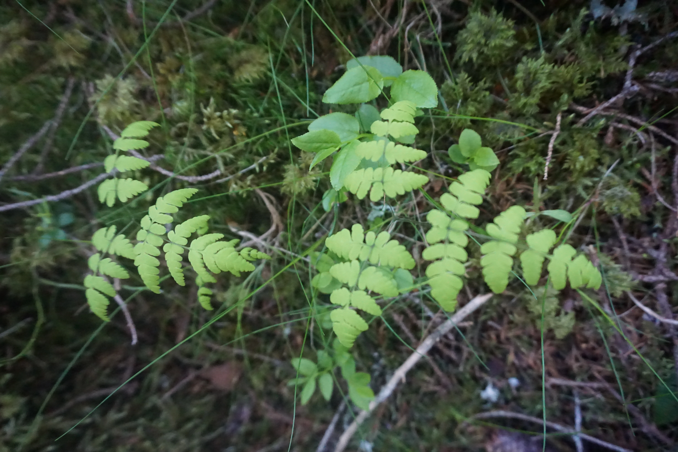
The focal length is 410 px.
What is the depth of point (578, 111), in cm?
28.9
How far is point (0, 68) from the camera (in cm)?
30.7
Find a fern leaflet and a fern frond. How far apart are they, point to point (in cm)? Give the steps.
Fern leaflet: pixel (501, 247), depth: about 21.4 cm
Fern frond: pixel (369, 247), depth: about 24.5 cm
Offset across the image: about 6.7 cm
Depth offset = 24.5 - 21.4 = 3.1 cm
Straight-line distance = sqrt(offset across the image^2 + depth offset^2) = sqrt(6.7^2 + 3.1^2) = 7.4 cm
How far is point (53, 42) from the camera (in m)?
0.313
